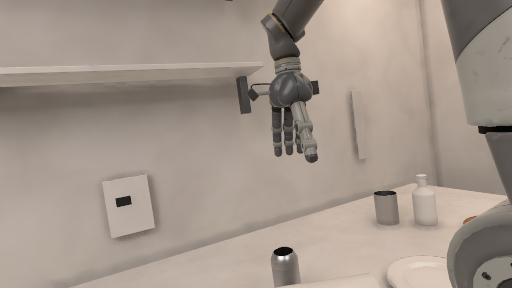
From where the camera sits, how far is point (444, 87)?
1926 millimetres

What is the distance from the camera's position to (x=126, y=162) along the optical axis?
1192mm

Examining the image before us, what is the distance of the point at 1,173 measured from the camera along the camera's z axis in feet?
3.337

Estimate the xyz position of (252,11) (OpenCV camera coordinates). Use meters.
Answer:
(-0.019, -0.729, 1.447)

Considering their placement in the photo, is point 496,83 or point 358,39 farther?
point 358,39

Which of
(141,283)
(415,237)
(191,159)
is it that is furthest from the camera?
(191,159)

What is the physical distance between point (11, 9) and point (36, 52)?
17.7 cm

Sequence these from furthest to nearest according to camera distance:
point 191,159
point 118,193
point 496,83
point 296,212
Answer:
point 296,212
point 191,159
point 118,193
point 496,83

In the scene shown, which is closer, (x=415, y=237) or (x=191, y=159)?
(x=415, y=237)

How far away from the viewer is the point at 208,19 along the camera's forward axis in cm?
134.8

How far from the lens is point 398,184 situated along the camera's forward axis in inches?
74.75

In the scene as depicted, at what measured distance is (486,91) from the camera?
0.190m

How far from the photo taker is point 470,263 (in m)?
0.201

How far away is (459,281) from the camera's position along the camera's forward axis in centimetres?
21.2

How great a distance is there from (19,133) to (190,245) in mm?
859

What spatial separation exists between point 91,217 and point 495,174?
7.726 ft

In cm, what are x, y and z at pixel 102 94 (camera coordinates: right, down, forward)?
(-67.4, -21.8, 115.6)

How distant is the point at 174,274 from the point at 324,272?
0.579 m

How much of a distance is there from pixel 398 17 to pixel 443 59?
17.53 inches

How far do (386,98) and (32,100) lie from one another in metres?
1.993

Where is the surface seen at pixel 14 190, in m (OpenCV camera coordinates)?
(-0.948, 0.183, 1.032)

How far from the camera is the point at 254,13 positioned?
1452 millimetres

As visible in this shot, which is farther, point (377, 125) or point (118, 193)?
point (377, 125)
